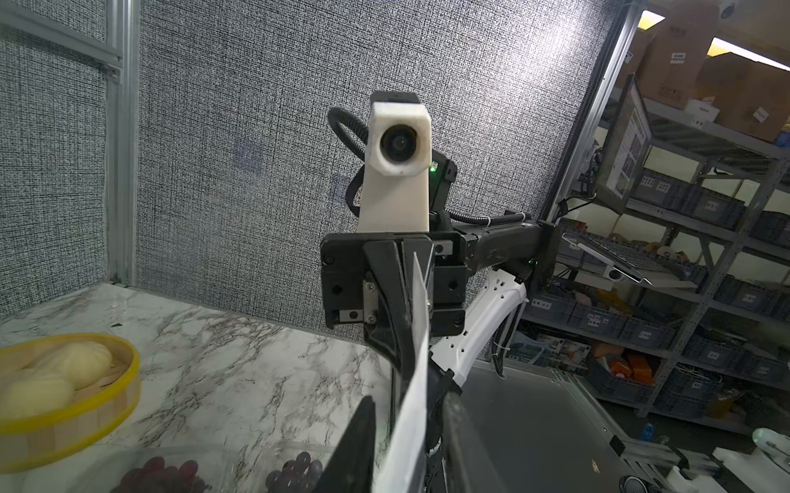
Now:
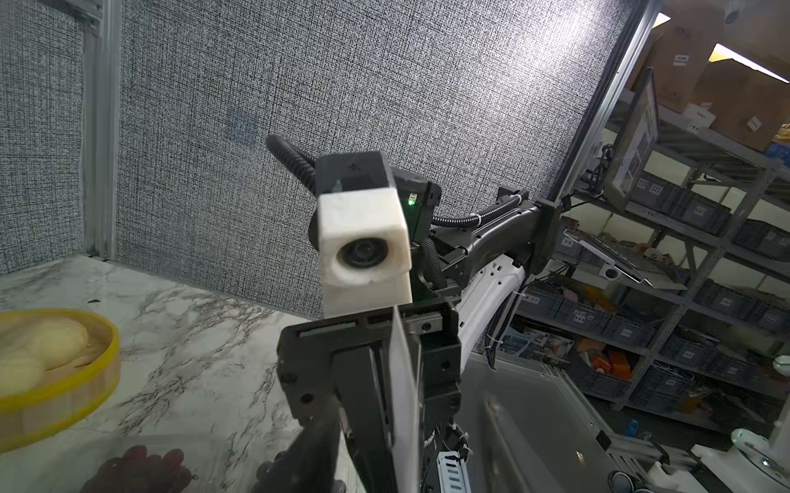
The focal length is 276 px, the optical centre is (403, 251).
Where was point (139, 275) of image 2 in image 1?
[157, 298]
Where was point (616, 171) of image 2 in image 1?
[608, 173]
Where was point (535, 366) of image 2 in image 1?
[546, 372]
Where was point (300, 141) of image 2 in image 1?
[303, 164]
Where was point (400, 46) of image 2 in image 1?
[392, 70]
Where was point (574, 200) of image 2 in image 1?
[571, 203]
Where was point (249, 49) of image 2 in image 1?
[253, 84]
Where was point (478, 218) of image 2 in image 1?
moved
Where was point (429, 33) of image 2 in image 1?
[419, 57]
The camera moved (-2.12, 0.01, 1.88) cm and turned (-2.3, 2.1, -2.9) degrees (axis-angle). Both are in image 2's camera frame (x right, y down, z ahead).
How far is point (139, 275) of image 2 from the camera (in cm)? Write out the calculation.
Match in image 1: (157, 298)
Lens distortion: small
Without the rotation = (157, 298) rotated by (2.3, -2.1, 2.9) degrees = (138, 275)
Parallax in x = 138 - 139 = -1 px, too small to triangulate
Depth ≈ 58.7 cm
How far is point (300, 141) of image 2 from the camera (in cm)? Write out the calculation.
Match in image 1: (303, 164)
Lens distortion: small
Without the rotation = (303, 164) rotated by (2.3, -2.1, 2.9) degrees = (295, 145)
Parallax in x = 295 - 300 = -5 px, too small to triangulate
Depth ≈ 60.9 cm
